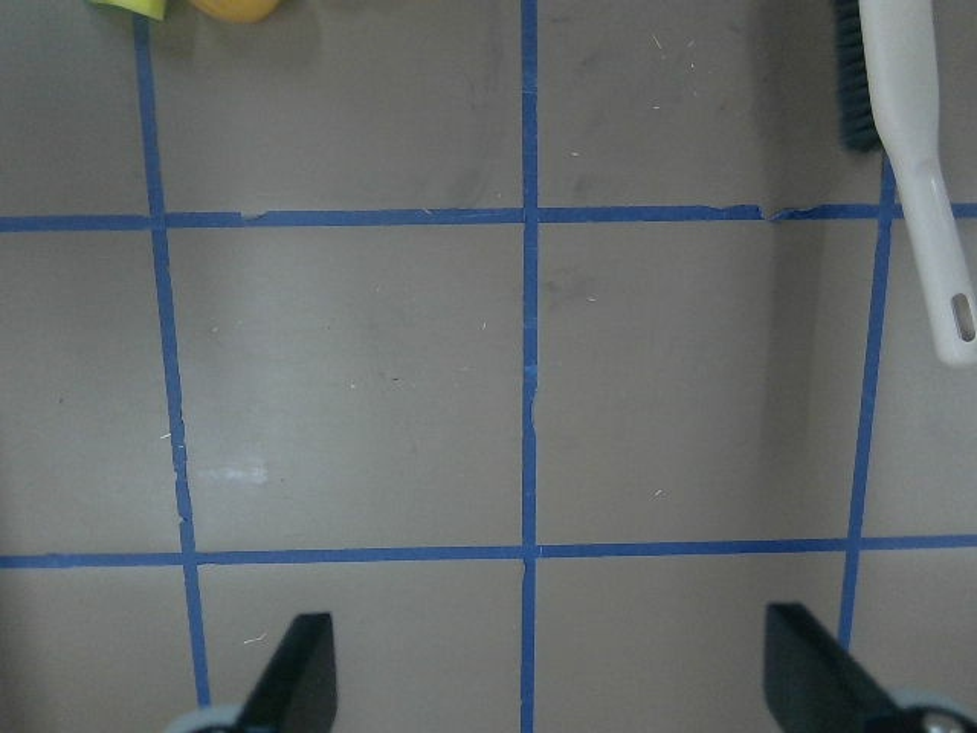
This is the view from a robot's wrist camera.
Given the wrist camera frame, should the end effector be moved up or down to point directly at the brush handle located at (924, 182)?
Up
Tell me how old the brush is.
Can't tell from the photo
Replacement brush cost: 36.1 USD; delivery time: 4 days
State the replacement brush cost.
The replacement brush costs 36.1 USD.
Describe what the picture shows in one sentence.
A grey surface marked with a grid of blue lines has a white-handled brush at the upper right, partly visible yellow-green and orange objects at the top left, and dark gripper fingers at the bottom.
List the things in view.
Brush, orange object, yellow-green object, blue grid lines, gripper fingers
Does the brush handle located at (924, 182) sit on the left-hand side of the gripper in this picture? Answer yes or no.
No
